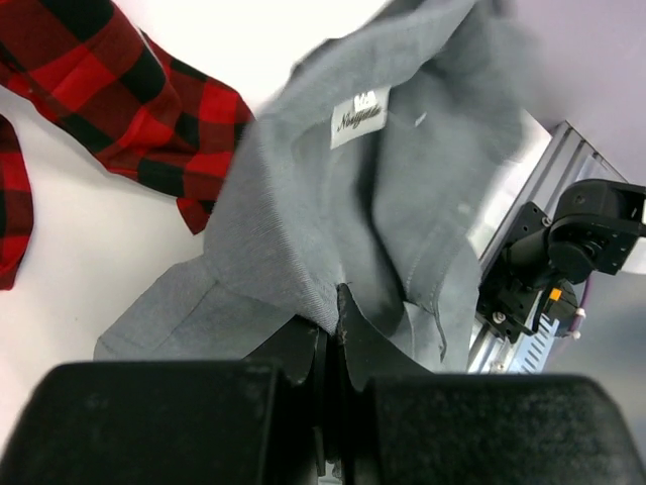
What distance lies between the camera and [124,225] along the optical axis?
33.6cm

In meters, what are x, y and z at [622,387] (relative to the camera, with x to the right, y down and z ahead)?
(0.369, 0.181, 0.489)

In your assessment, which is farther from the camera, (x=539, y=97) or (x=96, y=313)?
(x=539, y=97)

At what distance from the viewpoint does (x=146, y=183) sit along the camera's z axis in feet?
1.112

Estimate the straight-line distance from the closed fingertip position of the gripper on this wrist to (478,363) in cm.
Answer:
33.6

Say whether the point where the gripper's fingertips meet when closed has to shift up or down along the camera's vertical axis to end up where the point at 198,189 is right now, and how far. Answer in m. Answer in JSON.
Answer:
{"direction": "up", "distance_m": 0.067}

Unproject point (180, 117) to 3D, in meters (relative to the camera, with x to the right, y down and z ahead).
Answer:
(-0.135, -0.114, 0.357)

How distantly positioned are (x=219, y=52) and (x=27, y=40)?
22.7 centimetres

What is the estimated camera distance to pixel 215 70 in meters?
0.420

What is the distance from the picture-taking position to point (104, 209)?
334 mm

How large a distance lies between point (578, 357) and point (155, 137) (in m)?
0.530

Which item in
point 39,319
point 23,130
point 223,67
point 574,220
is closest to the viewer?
point 39,319

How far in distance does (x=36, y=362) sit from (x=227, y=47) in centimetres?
35.4

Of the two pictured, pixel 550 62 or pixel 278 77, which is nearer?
pixel 278 77

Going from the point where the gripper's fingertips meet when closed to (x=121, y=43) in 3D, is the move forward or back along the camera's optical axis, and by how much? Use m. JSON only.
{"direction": "forward", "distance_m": 0.118}

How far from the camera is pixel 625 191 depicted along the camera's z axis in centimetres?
36.4

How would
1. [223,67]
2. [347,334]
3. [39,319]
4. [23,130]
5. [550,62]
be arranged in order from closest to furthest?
[347,334] < [39,319] < [23,130] < [223,67] < [550,62]

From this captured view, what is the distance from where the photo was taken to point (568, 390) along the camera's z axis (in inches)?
1.28

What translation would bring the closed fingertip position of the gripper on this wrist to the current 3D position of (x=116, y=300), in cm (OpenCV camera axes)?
(-17.1, 2.7, 16.5)

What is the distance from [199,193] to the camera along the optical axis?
353 mm

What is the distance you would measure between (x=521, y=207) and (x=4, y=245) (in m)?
0.560

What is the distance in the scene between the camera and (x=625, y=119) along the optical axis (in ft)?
1.928

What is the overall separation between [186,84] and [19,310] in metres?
0.241

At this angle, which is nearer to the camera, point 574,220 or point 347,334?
point 347,334

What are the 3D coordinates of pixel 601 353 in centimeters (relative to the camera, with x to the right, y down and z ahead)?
(34.7, 14.0, 49.6)

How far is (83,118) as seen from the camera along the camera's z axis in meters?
0.282

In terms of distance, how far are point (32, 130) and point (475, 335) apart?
18.51 inches
